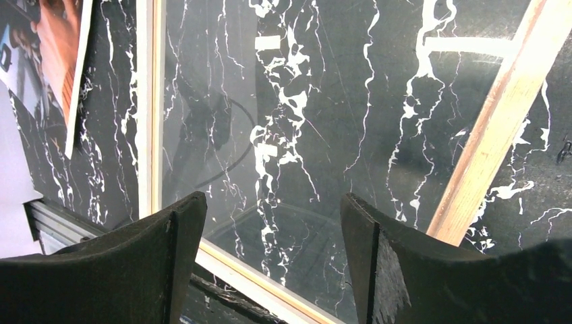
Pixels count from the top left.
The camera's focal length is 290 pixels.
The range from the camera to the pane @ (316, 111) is twenty-four centimetres.
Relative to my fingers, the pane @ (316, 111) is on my right.
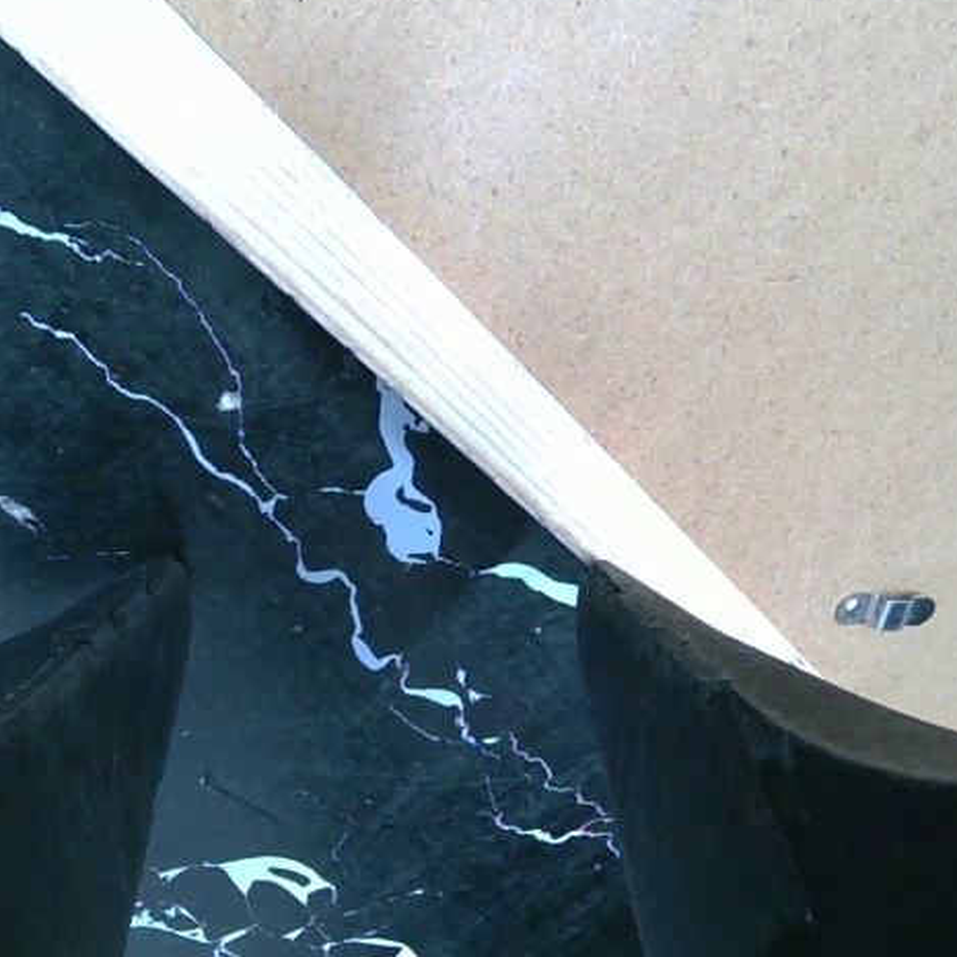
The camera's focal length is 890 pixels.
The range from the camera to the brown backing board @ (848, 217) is fourteen centimetres.
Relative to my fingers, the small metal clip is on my right.
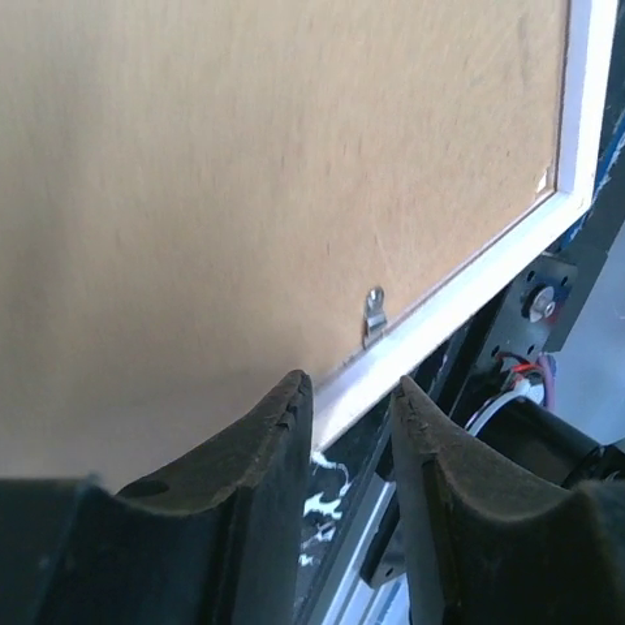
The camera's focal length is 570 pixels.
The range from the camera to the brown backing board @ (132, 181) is twelve centimetres.
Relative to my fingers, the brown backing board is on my left.
